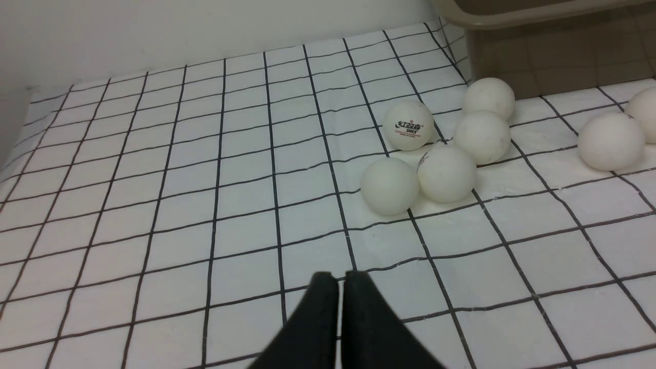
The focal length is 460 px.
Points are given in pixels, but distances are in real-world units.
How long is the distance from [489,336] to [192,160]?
27.4 centimetres

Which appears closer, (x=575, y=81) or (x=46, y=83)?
(x=575, y=81)

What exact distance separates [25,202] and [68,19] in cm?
25.6

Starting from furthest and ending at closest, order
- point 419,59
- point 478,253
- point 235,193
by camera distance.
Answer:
point 419,59, point 235,193, point 478,253

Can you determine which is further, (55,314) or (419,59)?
(419,59)

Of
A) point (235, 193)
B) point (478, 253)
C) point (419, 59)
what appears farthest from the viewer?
point (419, 59)

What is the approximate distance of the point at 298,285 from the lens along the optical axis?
0.929 ft

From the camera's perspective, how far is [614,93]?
1.299ft

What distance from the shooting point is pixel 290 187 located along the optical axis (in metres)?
0.348

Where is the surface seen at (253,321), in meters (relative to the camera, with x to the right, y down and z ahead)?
(-0.043, 0.074, 0.263)

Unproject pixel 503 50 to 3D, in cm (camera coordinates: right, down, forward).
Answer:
(13.3, -10.7, 35.6)

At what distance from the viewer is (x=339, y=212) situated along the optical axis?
323 millimetres

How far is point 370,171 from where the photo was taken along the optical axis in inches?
12.39

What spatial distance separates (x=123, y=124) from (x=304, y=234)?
261mm

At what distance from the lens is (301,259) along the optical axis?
292 mm

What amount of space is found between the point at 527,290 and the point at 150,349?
0.700 feet

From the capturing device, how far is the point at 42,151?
1.453ft

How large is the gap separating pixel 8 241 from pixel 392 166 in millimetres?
291

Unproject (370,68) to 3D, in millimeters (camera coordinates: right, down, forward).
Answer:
(42, -127, 483)

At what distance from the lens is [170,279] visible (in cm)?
29.6

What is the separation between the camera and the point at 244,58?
54.5 centimetres

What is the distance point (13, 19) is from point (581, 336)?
2.054 ft
